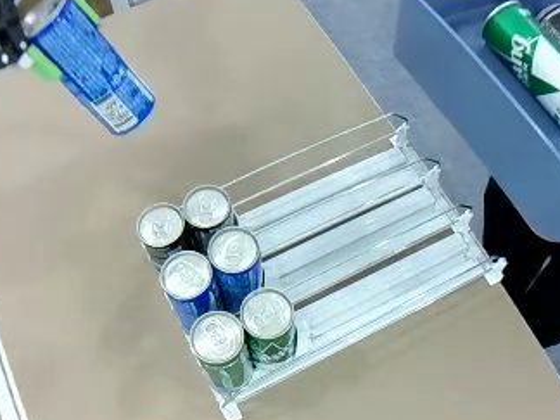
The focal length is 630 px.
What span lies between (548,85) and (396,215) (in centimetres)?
31.8

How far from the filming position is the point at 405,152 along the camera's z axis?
2.710 feet

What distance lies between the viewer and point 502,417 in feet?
2.158

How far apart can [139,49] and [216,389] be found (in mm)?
555

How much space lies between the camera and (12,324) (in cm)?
73.7

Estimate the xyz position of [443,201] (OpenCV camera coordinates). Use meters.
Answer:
(0.211, -0.013, 0.790)

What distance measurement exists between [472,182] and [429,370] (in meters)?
1.260

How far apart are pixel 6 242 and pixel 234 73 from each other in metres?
0.407

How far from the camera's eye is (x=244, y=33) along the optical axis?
0.955 m

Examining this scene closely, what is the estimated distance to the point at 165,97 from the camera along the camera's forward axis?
0.898 metres

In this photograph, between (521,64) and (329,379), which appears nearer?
(521,64)

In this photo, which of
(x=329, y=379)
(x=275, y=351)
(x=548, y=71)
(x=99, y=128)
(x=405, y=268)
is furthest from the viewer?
(x=99, y=128)

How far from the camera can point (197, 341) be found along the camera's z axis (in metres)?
0.573

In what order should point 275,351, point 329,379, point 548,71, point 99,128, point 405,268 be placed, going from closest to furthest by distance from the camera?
point 548,71 → point 275,351 → point 329,379 → point 405,268 → point 99,128

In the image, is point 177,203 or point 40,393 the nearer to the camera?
point 40,393

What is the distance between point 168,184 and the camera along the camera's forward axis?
825 mm

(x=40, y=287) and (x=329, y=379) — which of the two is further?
(x=40, y=287)

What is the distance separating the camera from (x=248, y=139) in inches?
33.64

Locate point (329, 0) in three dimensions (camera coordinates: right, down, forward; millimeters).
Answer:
(171, -775, 2211)

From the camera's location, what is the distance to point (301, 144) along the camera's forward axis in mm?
848

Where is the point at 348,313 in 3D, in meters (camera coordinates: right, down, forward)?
(0.080, 0.122, 0.722)

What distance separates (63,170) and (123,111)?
373 mm

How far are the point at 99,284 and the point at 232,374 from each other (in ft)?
0.814
